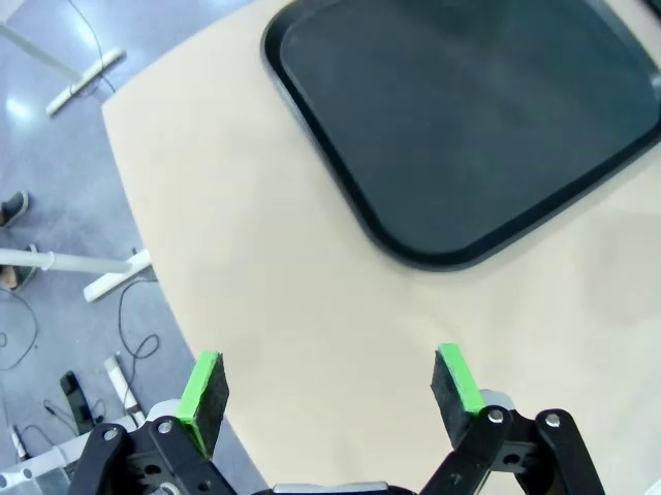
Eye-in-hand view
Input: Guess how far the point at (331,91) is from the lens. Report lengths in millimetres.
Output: about 274 mm
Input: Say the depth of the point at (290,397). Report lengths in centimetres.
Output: about 25.8 cm
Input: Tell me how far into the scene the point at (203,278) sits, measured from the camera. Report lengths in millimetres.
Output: about 275 mm
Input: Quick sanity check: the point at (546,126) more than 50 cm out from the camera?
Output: no
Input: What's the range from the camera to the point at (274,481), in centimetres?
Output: about 25.3 cm
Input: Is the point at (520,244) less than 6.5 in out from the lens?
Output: no
